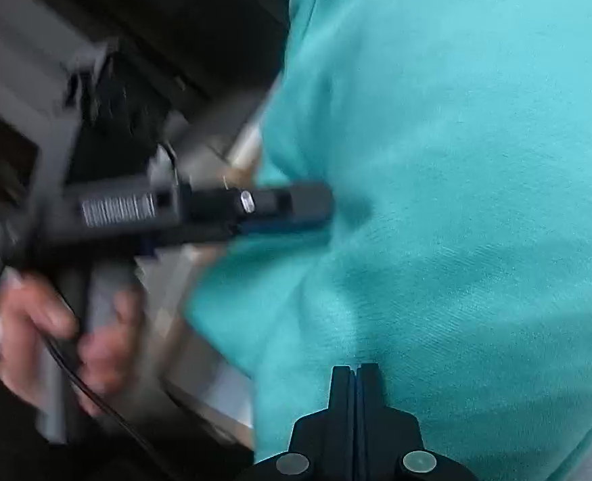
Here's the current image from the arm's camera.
- Guess how far the surface at [228, 3] is from the lens. (in centimetres) Number only.
= 186.0
- Is the surface at [203, 61] more than 590 cm from where the picture was taken? Return a boolean.
= false
- From the camera, how far is the surface at [191, 92] (centimetres)? Number only.
= 276.2
- How far is the surface at [307, 442] from me, looking through this camera (centimetres)? Number only.
= 8.8
- Find the depth of the surface at [542, 345]. (in centimetres) Number only.
= 9.7
- depth check: the surface at [99, 298] beyond the surface at [126, 186]? Return a boolean.
= true
- Can you measure the surface at [203, 61] to the surface at [307, 442] (centimetres)? Number only.
= 264.9
